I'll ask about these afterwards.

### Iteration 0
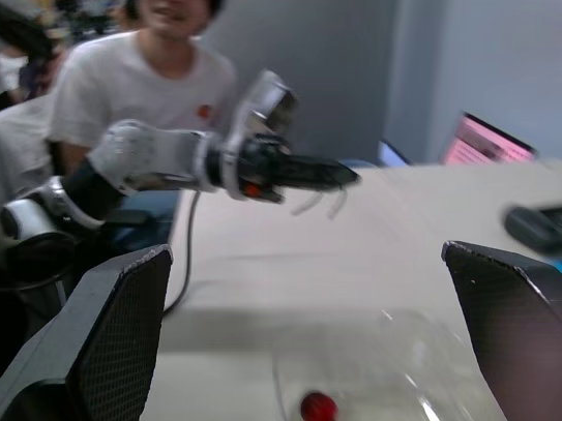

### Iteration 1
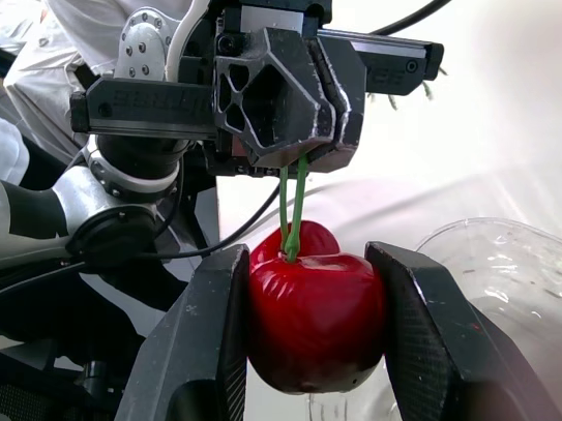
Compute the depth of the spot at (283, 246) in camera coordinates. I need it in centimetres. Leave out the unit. 9.0
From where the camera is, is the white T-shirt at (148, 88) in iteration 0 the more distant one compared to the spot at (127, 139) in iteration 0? yes
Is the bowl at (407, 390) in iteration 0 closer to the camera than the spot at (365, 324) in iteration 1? no
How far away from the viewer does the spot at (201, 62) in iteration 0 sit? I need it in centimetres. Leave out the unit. 92.4
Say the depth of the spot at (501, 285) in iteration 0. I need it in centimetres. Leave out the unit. 7.9
